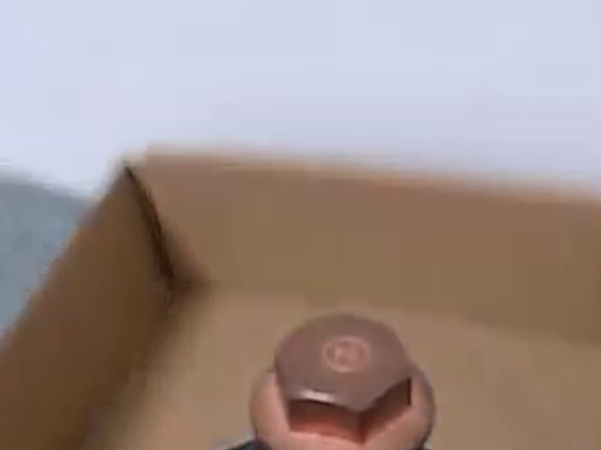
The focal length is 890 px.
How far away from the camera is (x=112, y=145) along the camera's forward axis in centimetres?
39.9

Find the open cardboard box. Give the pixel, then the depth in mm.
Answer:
(389, 240), 321 mm

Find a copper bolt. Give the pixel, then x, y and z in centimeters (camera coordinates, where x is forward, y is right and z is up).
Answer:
(344, 395), at (10.2, 0.5, -2.0)

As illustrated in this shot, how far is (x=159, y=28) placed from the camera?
349 millimetres

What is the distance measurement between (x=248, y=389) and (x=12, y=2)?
0.571 ft

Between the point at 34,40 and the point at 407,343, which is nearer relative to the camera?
the point at 407,343

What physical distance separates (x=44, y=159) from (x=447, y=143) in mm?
189

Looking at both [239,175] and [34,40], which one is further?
[34,40]

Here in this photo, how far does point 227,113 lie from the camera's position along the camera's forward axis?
366mm

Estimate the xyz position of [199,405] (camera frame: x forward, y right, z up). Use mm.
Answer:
(323, -37, -65)

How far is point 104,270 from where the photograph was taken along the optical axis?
0.32 metres

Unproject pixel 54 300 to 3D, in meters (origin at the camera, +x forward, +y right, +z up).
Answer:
(0.290, -0.077, -0.024)

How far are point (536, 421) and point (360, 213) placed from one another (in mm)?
97

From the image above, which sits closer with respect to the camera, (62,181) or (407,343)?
(407,343)

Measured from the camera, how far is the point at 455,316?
13.28 inches

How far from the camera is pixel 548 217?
296 millimetres

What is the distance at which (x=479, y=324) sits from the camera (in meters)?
0.34

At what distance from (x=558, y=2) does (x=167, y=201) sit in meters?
0.15

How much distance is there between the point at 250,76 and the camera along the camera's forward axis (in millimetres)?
349
